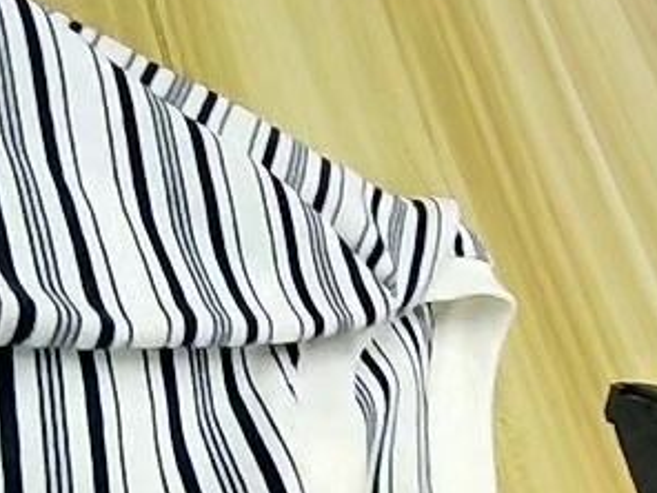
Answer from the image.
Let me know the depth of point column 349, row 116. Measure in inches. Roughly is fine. 10
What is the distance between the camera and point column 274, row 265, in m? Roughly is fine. 0.18
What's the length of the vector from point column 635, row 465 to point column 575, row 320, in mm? 204
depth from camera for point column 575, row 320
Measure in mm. 285
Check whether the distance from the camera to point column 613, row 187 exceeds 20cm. yes
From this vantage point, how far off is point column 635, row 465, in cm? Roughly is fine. 9
